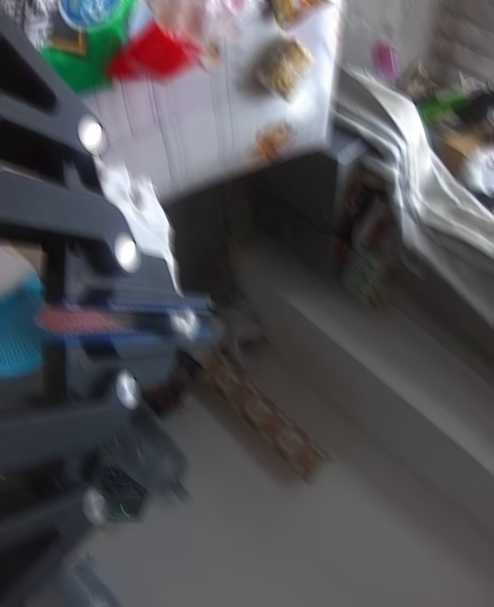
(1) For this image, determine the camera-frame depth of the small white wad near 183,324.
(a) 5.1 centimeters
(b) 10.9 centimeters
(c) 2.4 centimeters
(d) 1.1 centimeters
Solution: b
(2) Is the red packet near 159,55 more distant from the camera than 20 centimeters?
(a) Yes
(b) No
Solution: a
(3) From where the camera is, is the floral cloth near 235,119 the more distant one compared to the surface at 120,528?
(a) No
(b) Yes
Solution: a
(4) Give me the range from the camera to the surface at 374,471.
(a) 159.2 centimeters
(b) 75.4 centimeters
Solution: a
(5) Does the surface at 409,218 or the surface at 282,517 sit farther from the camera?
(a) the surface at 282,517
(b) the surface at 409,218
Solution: a
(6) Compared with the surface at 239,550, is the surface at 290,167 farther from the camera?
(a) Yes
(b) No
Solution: b
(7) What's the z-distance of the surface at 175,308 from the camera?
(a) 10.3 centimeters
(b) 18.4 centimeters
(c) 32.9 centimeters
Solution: a
